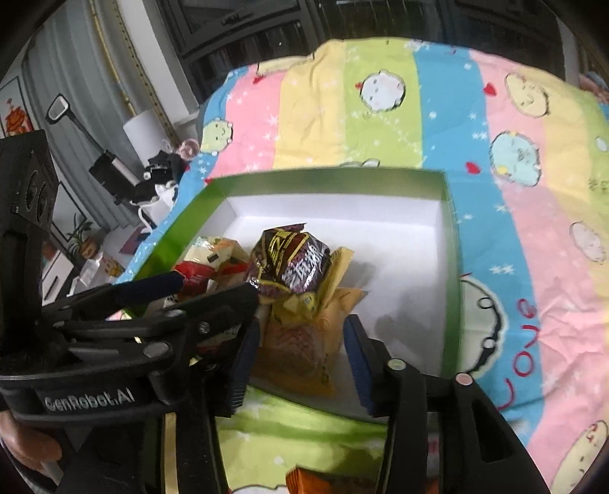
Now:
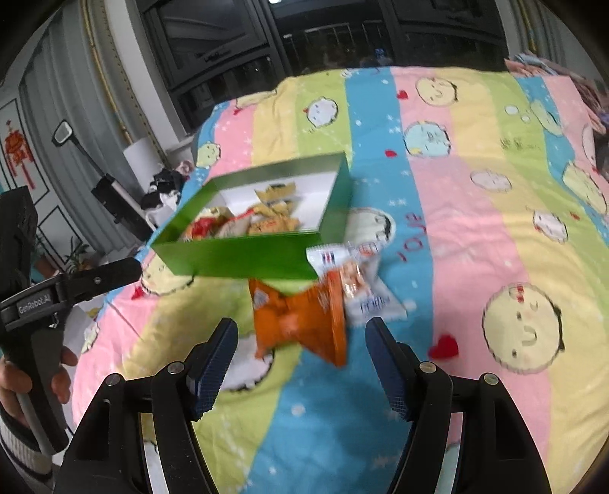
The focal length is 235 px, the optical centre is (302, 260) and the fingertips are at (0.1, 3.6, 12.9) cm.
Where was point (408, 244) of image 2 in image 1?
[517, 363]
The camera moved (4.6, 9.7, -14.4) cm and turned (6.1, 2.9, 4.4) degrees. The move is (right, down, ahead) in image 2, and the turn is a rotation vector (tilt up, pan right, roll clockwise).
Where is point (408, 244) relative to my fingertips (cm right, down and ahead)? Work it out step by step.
In image 1: (517, 363)
Lens distortion: too large to triangulate
Depth by eye ≈ 25.4 cm
Right of the camera ≈ 12.3 cm
Down from the camera ≈ -1.8 cm
Offset = (right, down, depth) − fingertips = (12.3, -1.8, 25.4) − (0.1, 3.6, 12.9) = (12.2, -5.4, 12.5) cm
Between the fingers? no
